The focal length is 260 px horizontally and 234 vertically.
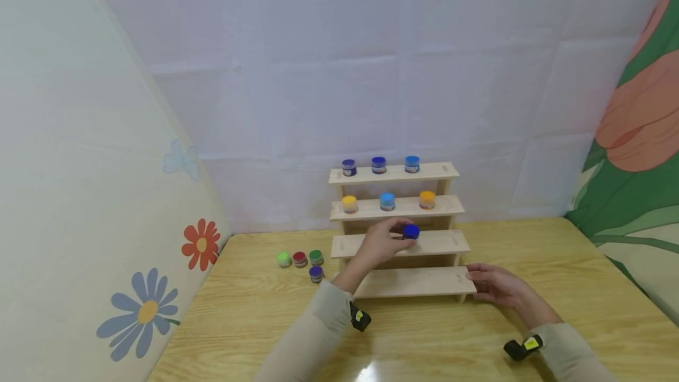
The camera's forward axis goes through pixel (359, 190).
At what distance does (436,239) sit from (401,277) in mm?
120

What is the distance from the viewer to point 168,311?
534 millimetres

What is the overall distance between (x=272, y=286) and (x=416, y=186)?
1.512 ft

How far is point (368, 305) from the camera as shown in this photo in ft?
1.838

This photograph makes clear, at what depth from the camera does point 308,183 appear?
2.205 ft

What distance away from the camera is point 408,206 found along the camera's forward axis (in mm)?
590

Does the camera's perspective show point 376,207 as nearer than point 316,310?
No

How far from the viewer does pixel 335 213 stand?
1.936ft

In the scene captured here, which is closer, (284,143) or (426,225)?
(284,143)

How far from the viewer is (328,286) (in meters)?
0.423

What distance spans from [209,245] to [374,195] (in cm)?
46.9

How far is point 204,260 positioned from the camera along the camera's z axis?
2.183 ft

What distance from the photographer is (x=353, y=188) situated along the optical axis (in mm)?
700

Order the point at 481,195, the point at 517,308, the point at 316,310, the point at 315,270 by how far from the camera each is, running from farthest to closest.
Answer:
the point at 481,195
the point at 315,270
the point at 517,308
the point at 316,310

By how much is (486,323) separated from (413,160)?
408 mm

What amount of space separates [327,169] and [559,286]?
606mm

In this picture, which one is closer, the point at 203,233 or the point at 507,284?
the point at 507,284

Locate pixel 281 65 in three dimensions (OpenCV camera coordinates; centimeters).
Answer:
(-15.4, -27.4, 50.9)

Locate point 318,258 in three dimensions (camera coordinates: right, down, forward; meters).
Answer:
(-0.105, 0.188, 0.665)

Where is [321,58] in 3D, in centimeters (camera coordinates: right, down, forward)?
(-7.2, -28.0, 49.4)

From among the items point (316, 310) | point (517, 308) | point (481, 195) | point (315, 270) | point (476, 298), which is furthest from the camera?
point (481, 195)

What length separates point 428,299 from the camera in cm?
56.6

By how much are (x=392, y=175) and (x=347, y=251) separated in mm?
216
